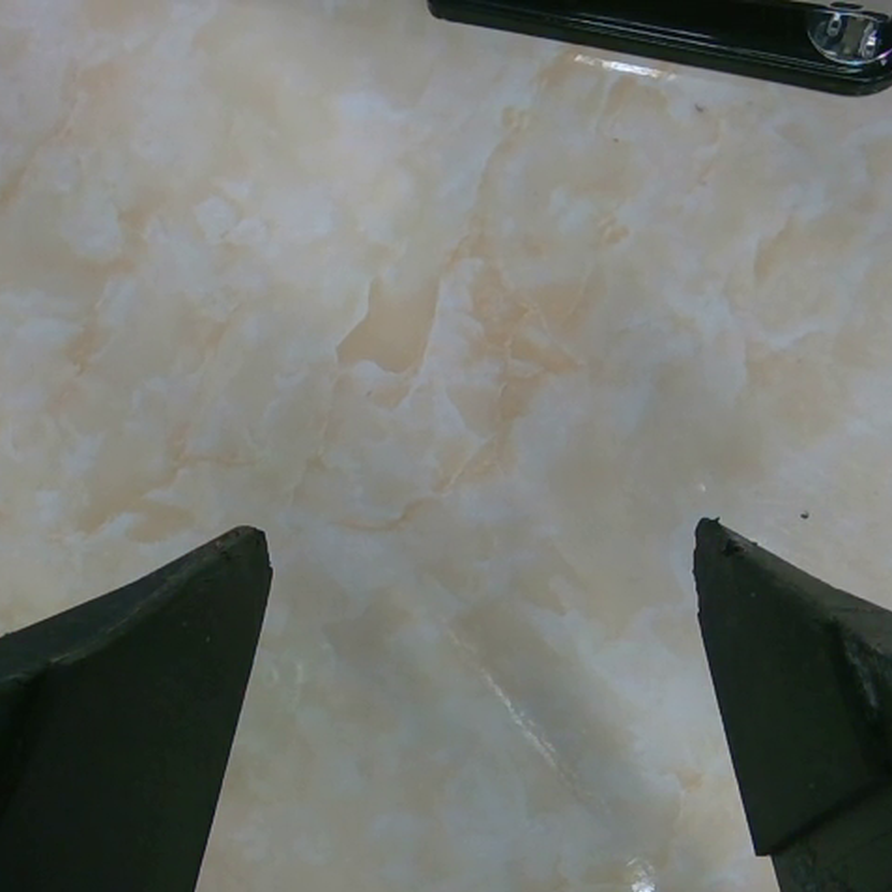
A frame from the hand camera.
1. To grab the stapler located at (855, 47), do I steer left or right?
Right
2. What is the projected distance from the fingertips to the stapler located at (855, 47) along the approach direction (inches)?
5.7 in
